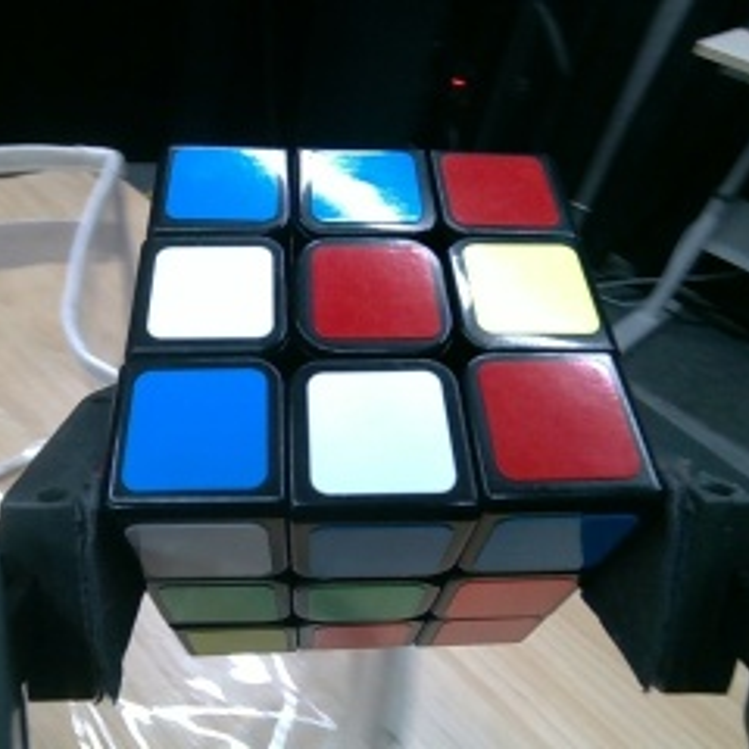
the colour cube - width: 6 cm
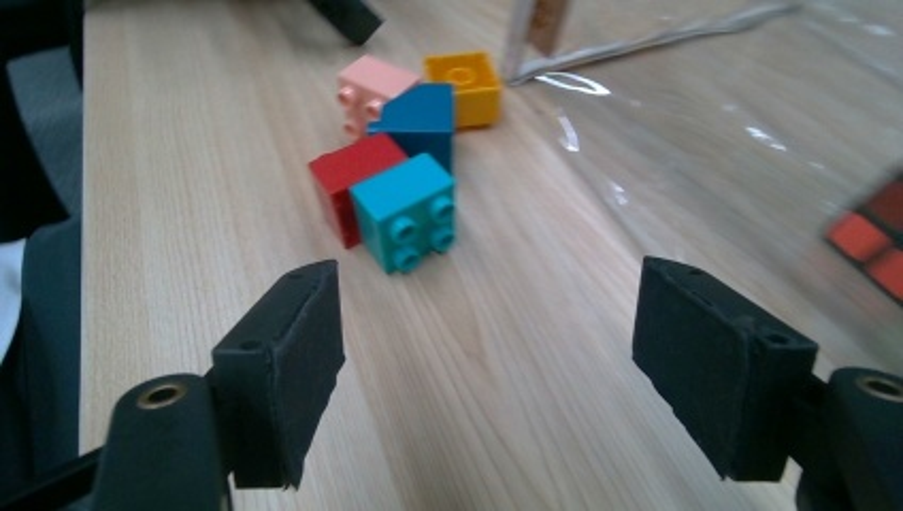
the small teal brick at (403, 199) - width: 4 cm
